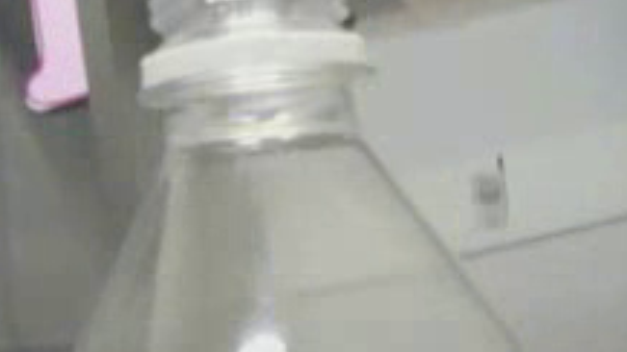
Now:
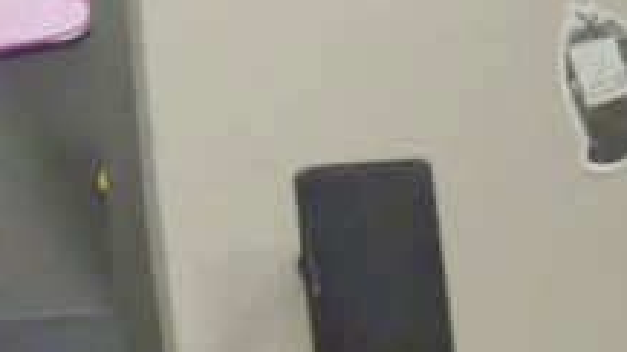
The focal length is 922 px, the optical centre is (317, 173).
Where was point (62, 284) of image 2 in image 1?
hidden
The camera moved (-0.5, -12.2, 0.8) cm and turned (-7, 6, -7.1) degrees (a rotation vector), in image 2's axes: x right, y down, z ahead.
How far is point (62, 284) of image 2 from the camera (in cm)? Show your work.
Match in image 1: hidden, so can't triangulate
Depth ≈ 104.2 cm
